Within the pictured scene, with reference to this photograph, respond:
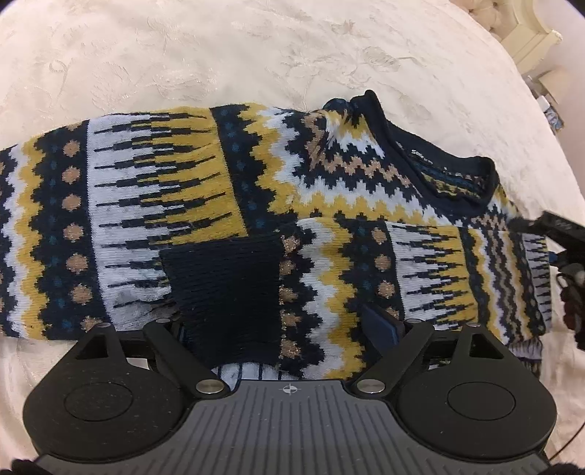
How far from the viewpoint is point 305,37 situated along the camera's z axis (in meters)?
0.237

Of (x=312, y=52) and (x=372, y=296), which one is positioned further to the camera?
(x=312, y=52)

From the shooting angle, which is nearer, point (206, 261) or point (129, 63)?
point (206, 261)

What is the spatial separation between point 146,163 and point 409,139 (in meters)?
0.226

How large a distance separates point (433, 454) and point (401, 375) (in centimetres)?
2.9

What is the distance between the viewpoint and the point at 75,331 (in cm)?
10.1

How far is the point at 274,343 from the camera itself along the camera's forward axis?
13.2 centimetres

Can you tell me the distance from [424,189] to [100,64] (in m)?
0.302

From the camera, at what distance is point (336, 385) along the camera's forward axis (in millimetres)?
62

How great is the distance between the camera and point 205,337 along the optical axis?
116mm

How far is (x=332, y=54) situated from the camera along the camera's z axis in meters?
0.242

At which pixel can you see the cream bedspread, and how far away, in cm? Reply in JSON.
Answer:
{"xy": [255, 48], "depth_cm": 20.4}

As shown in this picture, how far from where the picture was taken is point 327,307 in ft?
0.480

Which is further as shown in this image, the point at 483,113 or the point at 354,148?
the point at 483,113

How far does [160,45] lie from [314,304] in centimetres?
24.4

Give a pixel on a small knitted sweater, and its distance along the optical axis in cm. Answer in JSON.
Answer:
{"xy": [255, 204], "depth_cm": 15.3}

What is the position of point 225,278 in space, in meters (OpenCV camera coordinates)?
(-0.031, 0.015, 0.125)

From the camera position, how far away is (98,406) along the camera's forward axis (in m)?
0.044

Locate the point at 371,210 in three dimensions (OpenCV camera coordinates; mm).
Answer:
(56, -25, 185)
